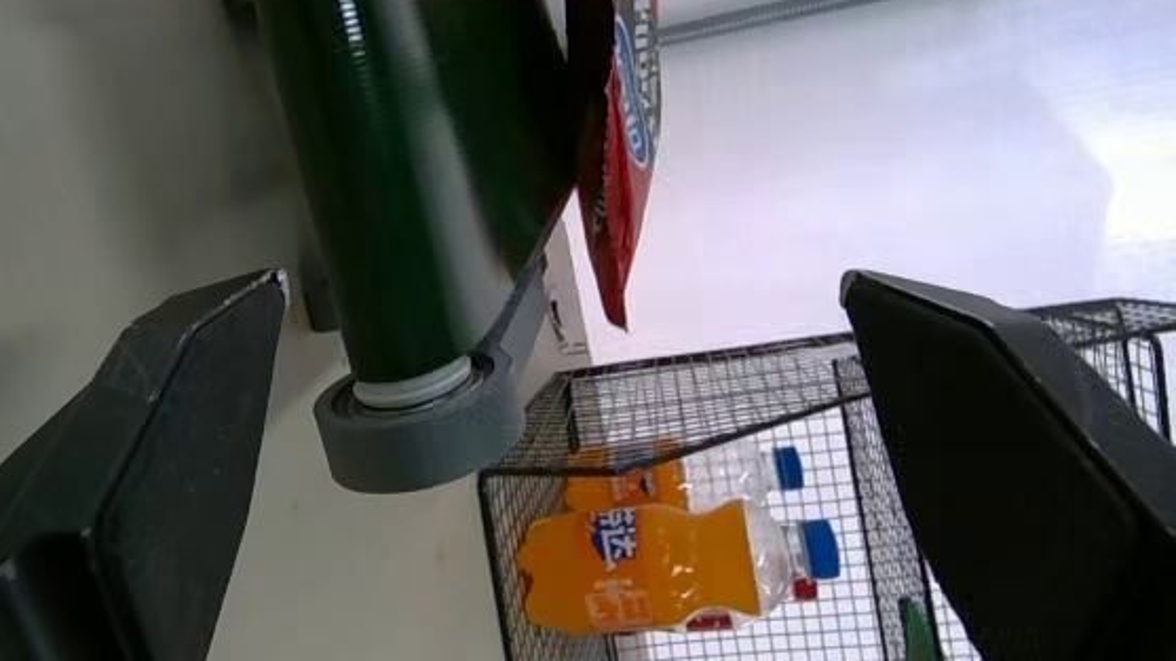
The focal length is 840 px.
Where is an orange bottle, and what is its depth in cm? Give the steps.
Pixel: (649, 567)
Edges: (672, 507), (684, 624)
Span in pixels = √((684 - 672)² + (624 - 507)²) = 118 px
Real span ≈ 5.6 cm
Depth = focal length · real span / span in pixels = 840 · 5.6 / 118 = 39.9 cm
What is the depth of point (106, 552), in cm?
6.0
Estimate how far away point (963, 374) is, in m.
0.080
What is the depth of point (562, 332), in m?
0.569
